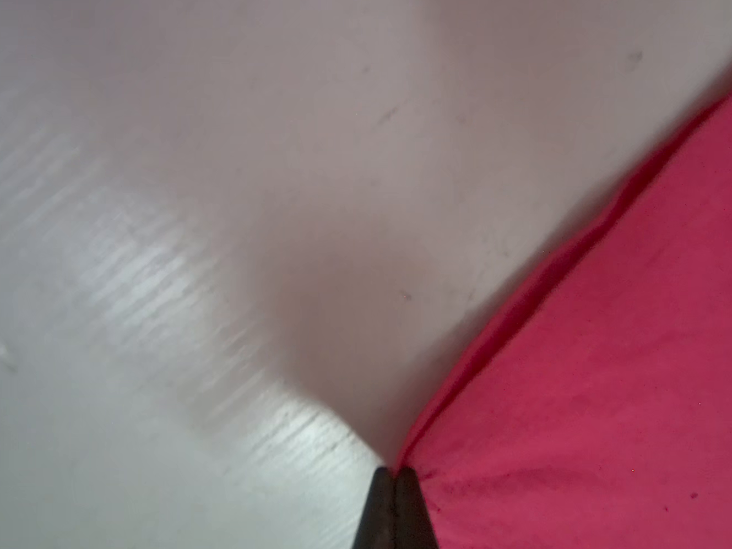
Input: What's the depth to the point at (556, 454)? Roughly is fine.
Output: 10 cm from the camera.
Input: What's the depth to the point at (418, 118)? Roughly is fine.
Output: 8 cm from the camera.
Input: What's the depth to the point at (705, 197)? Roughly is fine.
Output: 9 cm from the camera.
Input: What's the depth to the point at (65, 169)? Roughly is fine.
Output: 7 cm from the camera.
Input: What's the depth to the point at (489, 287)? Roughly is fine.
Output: 9 cm from the camera.
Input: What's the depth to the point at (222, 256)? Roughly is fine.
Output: 8 cm from the camera.
